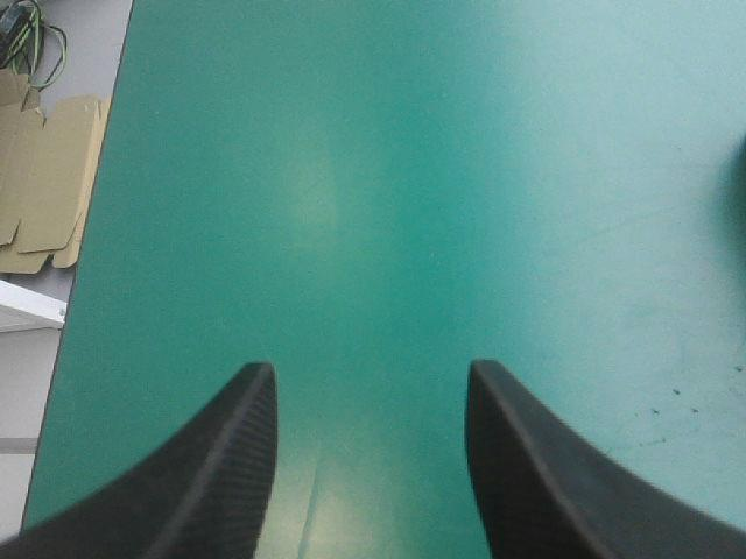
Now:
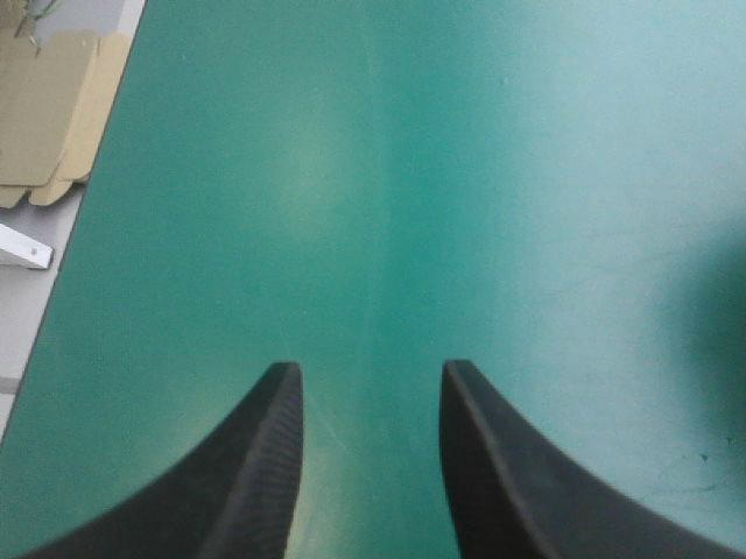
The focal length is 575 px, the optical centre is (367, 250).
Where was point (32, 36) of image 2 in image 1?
[37, 108]
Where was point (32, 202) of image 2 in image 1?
[54, 265]
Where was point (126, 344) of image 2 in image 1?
[128, 381]
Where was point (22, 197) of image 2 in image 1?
[46, 261]
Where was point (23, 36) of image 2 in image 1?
[29, 109]
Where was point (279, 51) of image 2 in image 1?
[240, 96]
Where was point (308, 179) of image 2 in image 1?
[276, 209]
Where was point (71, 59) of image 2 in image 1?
[76, 125]
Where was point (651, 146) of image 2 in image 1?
[581, 135]
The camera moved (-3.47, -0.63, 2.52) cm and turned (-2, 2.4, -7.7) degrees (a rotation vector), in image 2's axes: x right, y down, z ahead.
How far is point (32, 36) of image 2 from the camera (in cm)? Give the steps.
Match in image 1: (37, 108)
Lens distortion: small
Without the rotation = (37, 108) rotated by (2, -2.4, 7.7) degrees = (25, 36)
Parallax in x = 25 - 32 = -7 px, too small to triangulate
Depth by eye ≈ 166.8 cm
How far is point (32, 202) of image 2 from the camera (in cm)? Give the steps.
Match in image 1: (54, 265)
Lens distortion: small
Without the rotation = (54, 265) rotated by (2, -2.4, 7.7) degrees = (24, 200)
Parallax in x = 24 - 32 = -8 px, too small to triangulate
Depth by eye ≈ 145.2 cm
